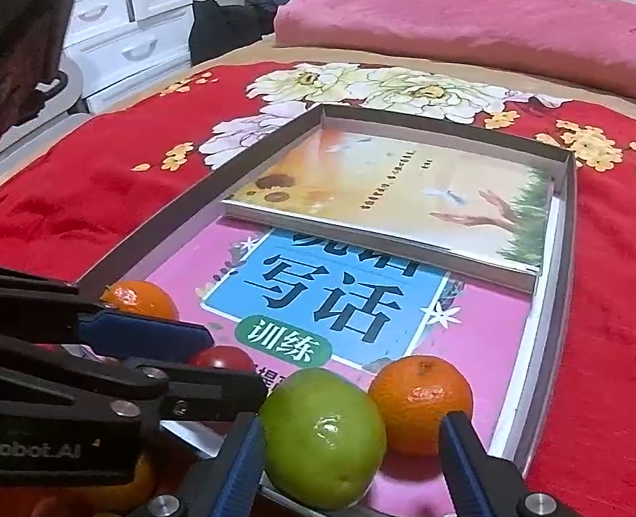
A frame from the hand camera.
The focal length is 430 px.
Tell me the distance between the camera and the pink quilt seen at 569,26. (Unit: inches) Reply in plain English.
20.7 inches.

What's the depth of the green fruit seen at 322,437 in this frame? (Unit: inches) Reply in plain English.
4.3 inches, roughly.

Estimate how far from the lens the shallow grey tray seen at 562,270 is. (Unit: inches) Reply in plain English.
It's about 7.4 inches away.

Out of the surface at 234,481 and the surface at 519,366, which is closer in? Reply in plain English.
I'd say the surface at 234,481.

